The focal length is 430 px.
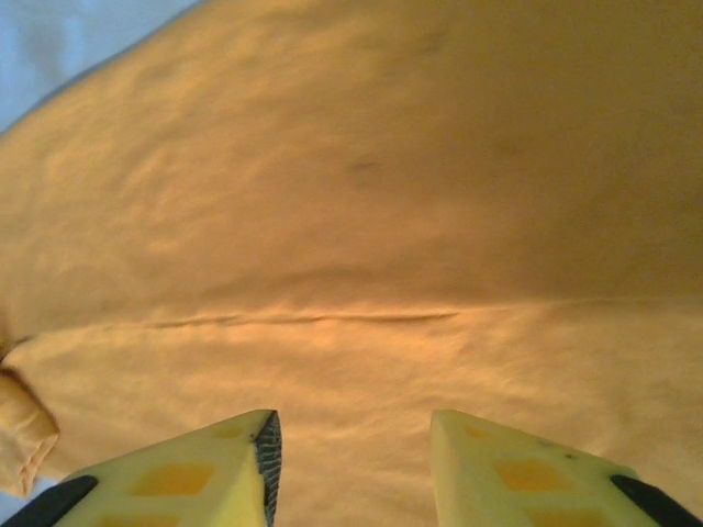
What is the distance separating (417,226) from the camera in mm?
130

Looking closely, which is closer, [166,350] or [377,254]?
[377,254]

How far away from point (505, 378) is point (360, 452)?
0.067 m

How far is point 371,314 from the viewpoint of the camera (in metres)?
0.146

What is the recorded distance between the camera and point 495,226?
0.119 meters

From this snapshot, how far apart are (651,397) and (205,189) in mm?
159

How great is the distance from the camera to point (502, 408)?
133 millimetres

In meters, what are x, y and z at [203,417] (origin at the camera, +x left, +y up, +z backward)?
(0.071, -0.072, -0.207)

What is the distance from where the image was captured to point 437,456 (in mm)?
86

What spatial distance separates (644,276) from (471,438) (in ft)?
0.216

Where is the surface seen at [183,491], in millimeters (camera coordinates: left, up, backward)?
(25, -33, -63)

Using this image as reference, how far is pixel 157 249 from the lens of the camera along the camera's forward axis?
18.9 cm

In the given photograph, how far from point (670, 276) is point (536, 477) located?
0.219 feet

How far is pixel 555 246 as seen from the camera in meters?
0.113

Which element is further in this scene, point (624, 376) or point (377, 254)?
point (377, 254)

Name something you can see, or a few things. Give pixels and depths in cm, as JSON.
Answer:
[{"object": "orange t-shirt", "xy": [363, 220], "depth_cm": 13.8}]

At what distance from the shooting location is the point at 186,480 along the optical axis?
6.9 centimetres

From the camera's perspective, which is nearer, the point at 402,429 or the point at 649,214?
the point at 649,214
